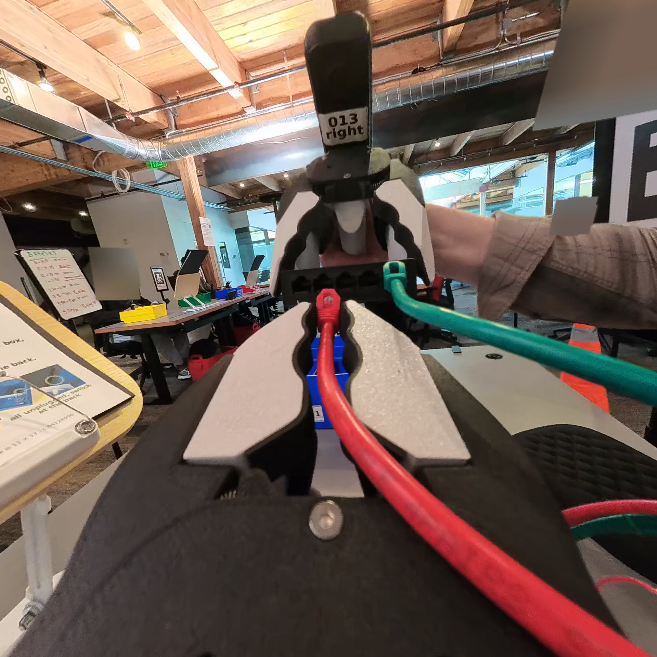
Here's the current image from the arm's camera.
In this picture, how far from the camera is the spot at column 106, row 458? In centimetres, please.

About 173.3 cm

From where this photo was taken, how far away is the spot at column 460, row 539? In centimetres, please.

About 4.6 cm

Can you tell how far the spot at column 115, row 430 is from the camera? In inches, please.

About 9.2 in

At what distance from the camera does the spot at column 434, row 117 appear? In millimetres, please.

About 3587 mm

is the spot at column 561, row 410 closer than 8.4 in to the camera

Nope

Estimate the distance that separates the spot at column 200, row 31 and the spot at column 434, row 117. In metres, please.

About 2.771 m

